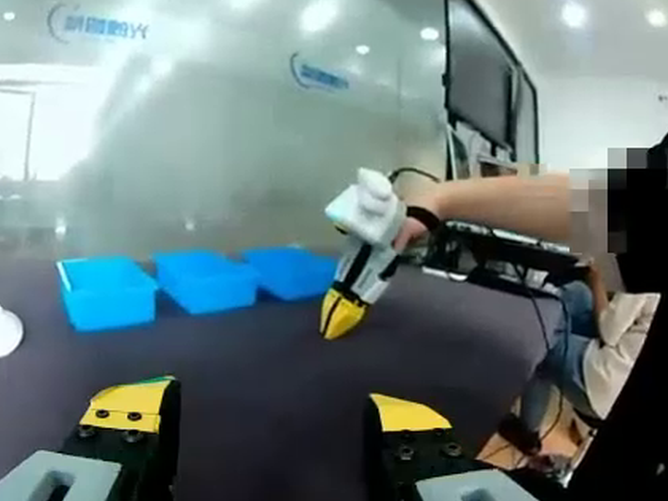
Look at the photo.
<question>Work out how far the spot at (236,317) is from the camera's viewpoint. Answer in a sentence.</question>
<answer>The distance between the lens and the spot at (236,317) is 44.8 cm.</answer>
<question>Need depth of the spot at (473,330) from the camera. Answer in a sentence.</question>
<answer>Along the camera's viewing axis, the spot at (473,330) is 48.8 cm out.</answer>
<question>So how far away from us is the spot at (252,307) in this picture? Answer in a sentence.</question>
<answer>Relative to the camera, the spot at (252,307) sits at a depth of 49.2 cm.</answer>
<question>Give the depth of the spot at (204,215) relative to the camera. Answer in a sentence.</question>
<answer>In camera coordinates, the spot at (204,215) has a depth of 76.4 cm.</answer>
<question>Find out if the spot at (221,248) is farther than 100 cm from the camera
Return a boolean.</question>
<answer>false</answer>
<question>Let me know the depth of the spot at (48,330). Answer in a sentence.</question>
<answer>The spot at (48,330) is at a depth of 28.8 cm.</answer>
<question>Is the camera more than 800 cm away from the spot at (538,105)? Return a boolean.</question>
<answer>false</answer>
